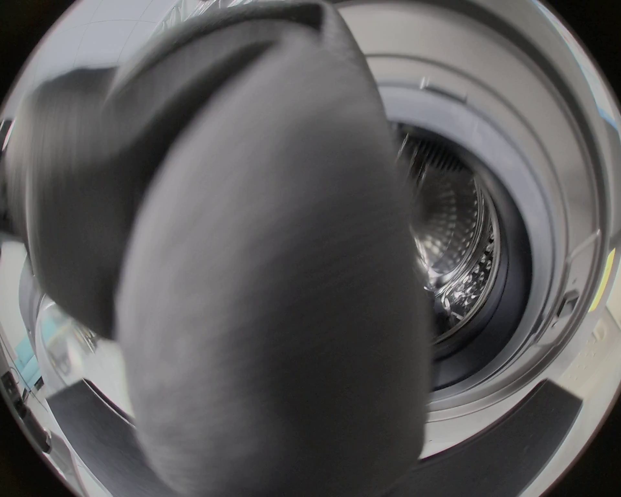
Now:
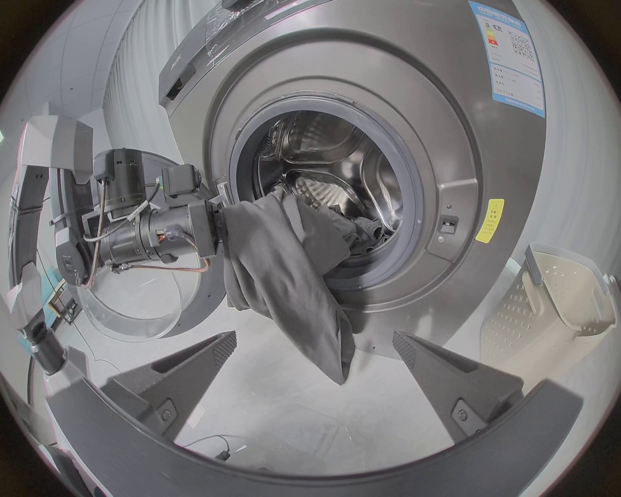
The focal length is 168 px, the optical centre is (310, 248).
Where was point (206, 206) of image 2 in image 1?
moved
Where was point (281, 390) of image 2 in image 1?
out of view
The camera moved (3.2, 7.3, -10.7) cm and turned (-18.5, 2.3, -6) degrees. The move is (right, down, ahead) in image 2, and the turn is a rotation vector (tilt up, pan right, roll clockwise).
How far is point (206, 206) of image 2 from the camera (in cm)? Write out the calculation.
In image 1: it moved, so can't triangulate
Depth ≈ 12.8 cm
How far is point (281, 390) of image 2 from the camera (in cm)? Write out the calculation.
In image 1: out of view, so can't triangulate
Depth ≈ 41.9 cm
